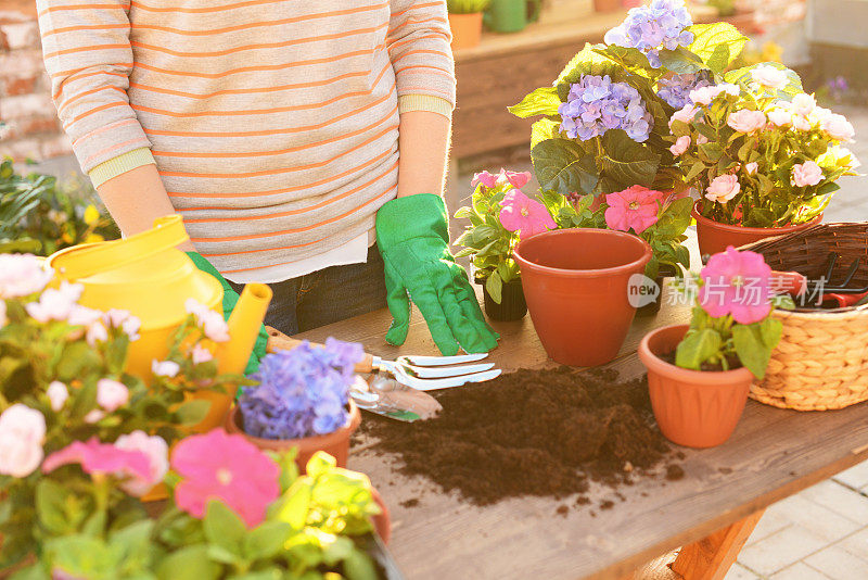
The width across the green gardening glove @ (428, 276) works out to 0.09 m.
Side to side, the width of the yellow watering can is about 0.14 m.
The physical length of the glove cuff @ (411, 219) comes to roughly 0.09 m.
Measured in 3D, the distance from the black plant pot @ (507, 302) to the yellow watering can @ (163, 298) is 0.50 m.
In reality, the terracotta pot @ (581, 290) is 0.16 m wide.
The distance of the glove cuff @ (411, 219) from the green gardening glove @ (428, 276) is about 0.10 m.
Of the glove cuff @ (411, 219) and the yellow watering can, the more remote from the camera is the glove cuff.
